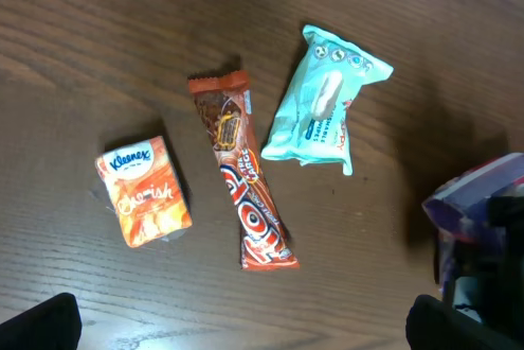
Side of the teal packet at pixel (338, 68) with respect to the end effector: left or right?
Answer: right
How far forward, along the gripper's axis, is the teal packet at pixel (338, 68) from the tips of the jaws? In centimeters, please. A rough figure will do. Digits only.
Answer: 23
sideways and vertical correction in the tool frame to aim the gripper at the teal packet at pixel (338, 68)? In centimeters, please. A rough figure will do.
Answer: right by 8, up by 4
